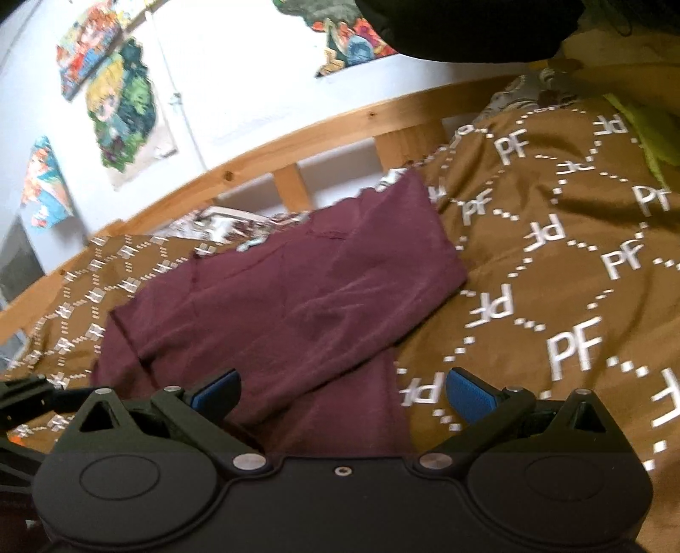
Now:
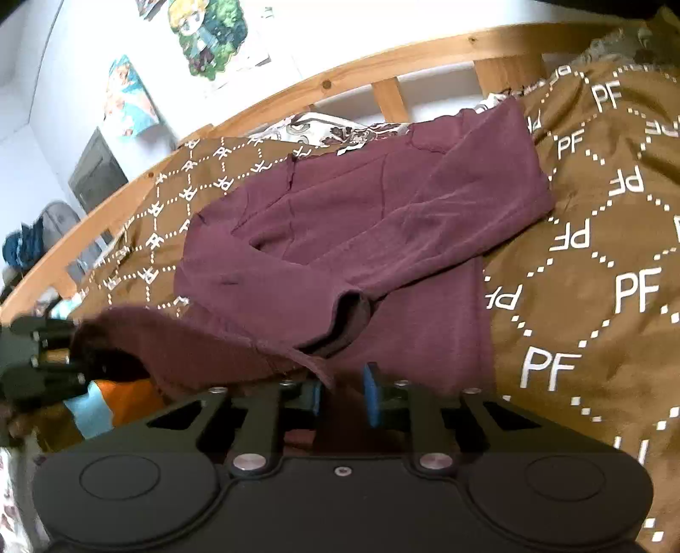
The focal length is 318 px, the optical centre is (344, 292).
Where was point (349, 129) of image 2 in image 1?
[251, 222]
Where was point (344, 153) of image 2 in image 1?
[246, 249]
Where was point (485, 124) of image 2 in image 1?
[385, 202]
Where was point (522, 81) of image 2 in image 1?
[423, 150]
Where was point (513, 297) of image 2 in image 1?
[432, 388]
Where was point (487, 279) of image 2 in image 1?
[401, 371]
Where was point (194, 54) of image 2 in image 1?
[107, 142]
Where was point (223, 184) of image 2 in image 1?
[128, 286]
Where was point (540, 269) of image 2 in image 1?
[459, 350]
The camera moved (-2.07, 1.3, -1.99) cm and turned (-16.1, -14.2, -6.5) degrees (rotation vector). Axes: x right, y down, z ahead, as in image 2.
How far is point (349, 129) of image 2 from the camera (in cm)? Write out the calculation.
In image 1: (251, 222)
Lens distortion: too large to triangulate
Depth by eye ~ 56.1 cm
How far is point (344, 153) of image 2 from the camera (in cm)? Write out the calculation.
In image 1: (246, 249)
Lens distortion: too large to triangulate
Depth by eye ~ 46.6 cm
